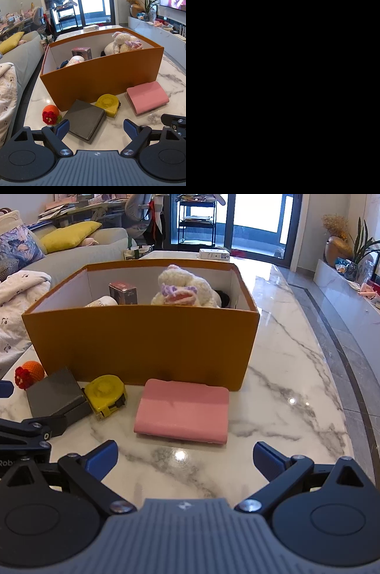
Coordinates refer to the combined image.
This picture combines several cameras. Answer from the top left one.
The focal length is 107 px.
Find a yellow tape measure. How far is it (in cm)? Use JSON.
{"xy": [107, 105], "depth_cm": 22.8}
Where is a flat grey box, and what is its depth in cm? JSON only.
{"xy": [84, 121], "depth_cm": 19.5}
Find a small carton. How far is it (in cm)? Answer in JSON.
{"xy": [82, 52], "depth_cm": 28.1}
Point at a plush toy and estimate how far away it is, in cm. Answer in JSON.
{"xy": [123, 41], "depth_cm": 21.1}
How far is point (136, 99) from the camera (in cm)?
22.4
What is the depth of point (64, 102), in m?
0.234
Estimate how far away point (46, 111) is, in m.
0.209
